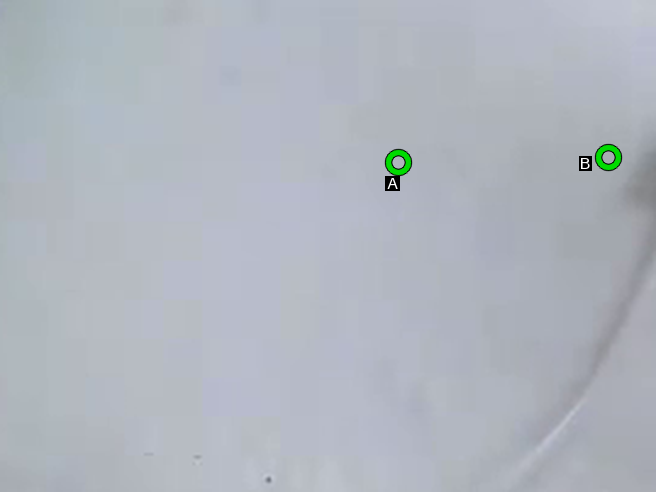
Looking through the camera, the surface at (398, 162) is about 11.6 in away.
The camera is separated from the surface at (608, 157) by 10.9 in.
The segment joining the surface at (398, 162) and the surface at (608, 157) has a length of 2.2 in.
